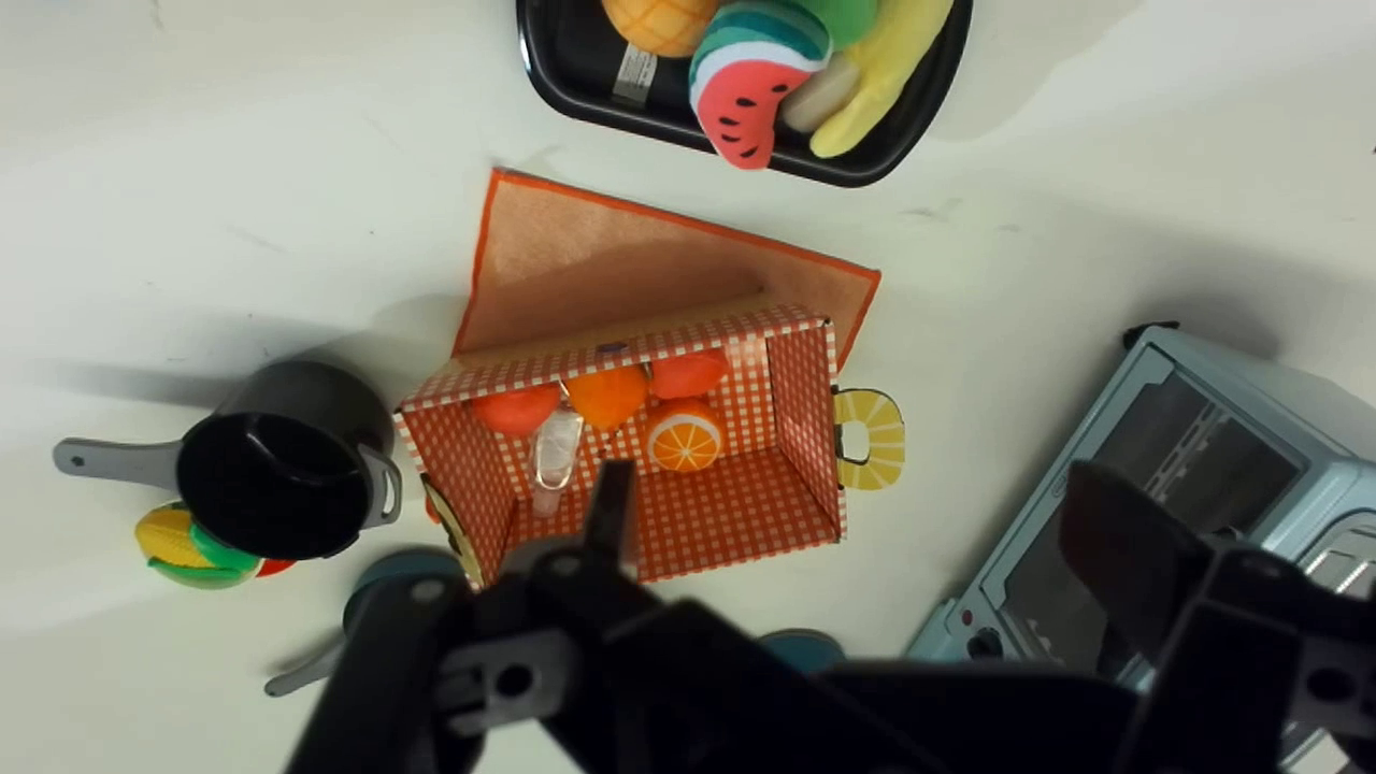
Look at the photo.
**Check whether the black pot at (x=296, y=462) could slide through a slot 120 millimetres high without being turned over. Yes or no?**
Yes.

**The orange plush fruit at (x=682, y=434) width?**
55 millimetres.

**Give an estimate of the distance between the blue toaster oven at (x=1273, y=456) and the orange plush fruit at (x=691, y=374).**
361 millimetres.

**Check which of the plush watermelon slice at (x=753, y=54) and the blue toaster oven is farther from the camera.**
The blue toaster oven.

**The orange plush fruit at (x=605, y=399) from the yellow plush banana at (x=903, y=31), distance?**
284 millimetres.

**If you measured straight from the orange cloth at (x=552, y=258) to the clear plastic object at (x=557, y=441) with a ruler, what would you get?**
136 millimetres.

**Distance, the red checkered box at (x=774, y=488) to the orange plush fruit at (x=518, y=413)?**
197 millimetres.

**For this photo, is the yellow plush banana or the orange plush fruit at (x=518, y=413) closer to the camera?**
The yellow plush banana.

